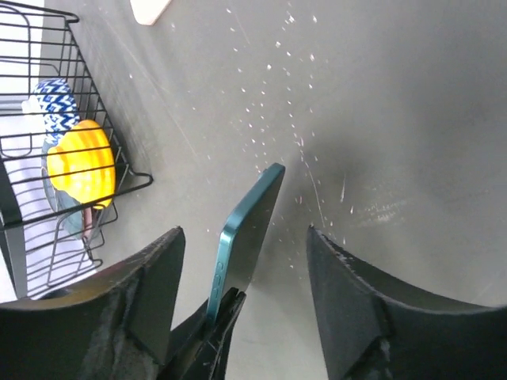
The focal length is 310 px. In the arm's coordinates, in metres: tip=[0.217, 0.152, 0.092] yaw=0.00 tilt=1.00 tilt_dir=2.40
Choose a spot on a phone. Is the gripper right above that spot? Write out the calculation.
Phone: at (243, 233)
Spot straight below the gripper: (336, 204)
Error right in the image ≈ -0.021 m
Error up in the image ≈ -0.010 m
Image right, in the arm's axes = (cos(yaw), sin(yaw)) = (cos(0.00), sin(0.00)) = (1.000, 0.000)
Image up, in the arm's axes = (-sin(yaw), cos(yaw)) = (0.000, 1.000)
Move = error right * image right + error up * image up = -0.021 * (1.000, 0.000) + (-0.010) * (0.000, 1.000) = (-0.021, -0.010) m
New position = tip + move = (0.217, 0.152) + (-0.021, -0.010) = (0.196, 0.142) m
Length of the move = sqrt((-0.021)^2 + (-0.010)^2) = 0.023 m
Lined up (within 0.02 m)? 0.023 >= 0.02, so no
